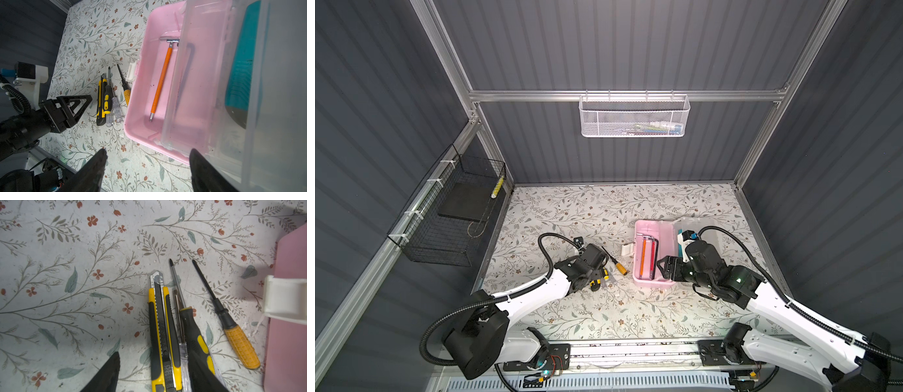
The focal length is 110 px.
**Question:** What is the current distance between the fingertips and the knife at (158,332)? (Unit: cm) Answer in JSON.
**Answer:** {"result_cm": 4.7}

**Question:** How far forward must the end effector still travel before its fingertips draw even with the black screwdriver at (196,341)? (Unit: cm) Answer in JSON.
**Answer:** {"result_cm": 3.0}

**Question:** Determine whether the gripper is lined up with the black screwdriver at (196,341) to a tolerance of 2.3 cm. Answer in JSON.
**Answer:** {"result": false}

